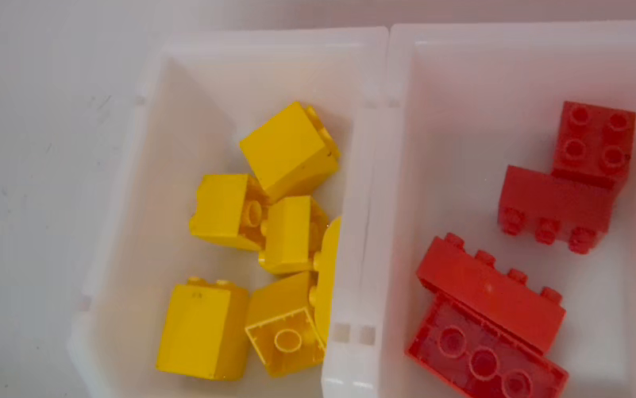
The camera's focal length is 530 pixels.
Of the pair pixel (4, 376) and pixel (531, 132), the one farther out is pixel (4, 376).
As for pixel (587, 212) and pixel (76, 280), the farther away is pixel (76, 280).
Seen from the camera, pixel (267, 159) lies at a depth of 282 millimetres.
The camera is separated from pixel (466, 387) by 229 millimetres.
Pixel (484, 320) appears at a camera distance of 230 millimetres.
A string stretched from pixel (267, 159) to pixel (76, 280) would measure 146 millimetres.
